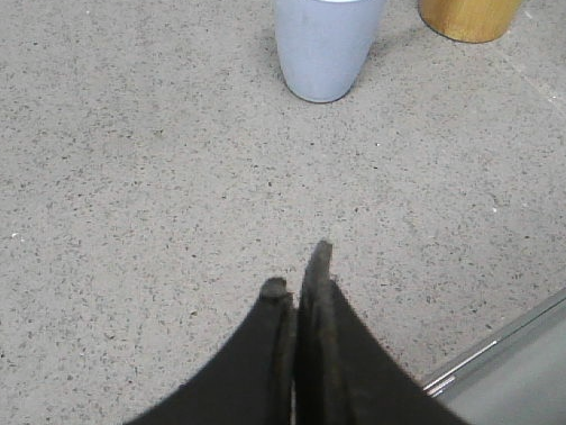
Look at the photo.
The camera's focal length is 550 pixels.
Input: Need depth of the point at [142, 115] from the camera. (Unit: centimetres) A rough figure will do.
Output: 41
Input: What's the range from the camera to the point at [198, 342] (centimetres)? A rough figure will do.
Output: 32
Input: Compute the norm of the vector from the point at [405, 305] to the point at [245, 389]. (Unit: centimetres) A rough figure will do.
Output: 28
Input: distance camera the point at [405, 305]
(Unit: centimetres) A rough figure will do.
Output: 34
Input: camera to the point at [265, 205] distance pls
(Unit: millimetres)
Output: 370
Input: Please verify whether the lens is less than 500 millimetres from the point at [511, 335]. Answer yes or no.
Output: yes
